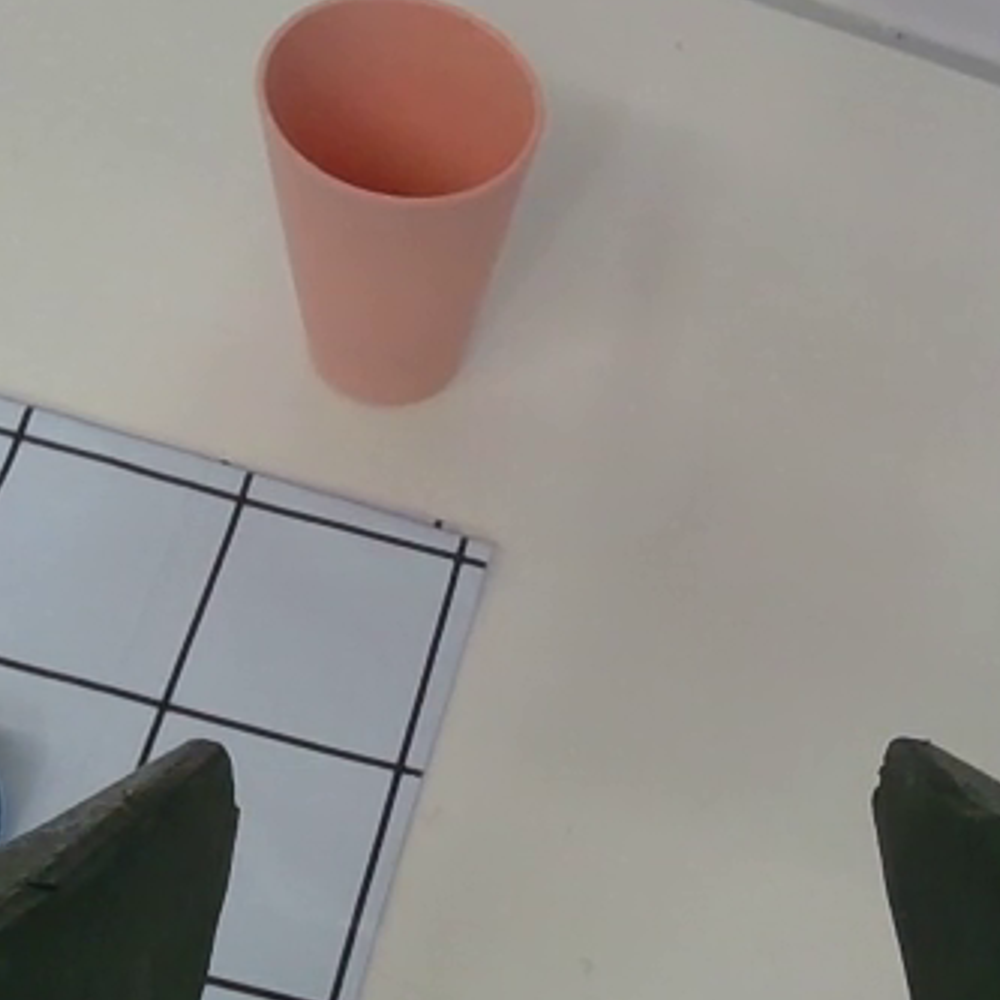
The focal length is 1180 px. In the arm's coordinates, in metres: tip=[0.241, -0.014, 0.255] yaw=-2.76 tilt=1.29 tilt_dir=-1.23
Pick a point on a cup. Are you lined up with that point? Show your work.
Cup: at (400, 112)
Going straight down, the gripper lands at: (441, 977)
Gap right in the image ≈ -0.031 m
Gap up in the image ≈ 0.281 m
Image right, in the arm's axes = (cos(yaw), sin(yaw)) = (cos(-2.76), sin(-2.76)) = (-0.928, -0.372)
Image up, in the arm's axes = (-sin(yaw), cos(yaw)) = (0.372, -0.928)
Move = gap right × image right + gap up × image up = -0.031 × (-0.928, -0.372) + 0.281 × (0.372, -0.928) = (0.133, -0.249) m
New position = tip + move = (0.241, -0.014) + (0.133, -0.249) = (0.374, -0.263) m
Distance to move = √(0.133² + (-0.249)²) = 0.282 m
Lined up (within 0.02 m)? 0.282 ≥ 0.02, so no
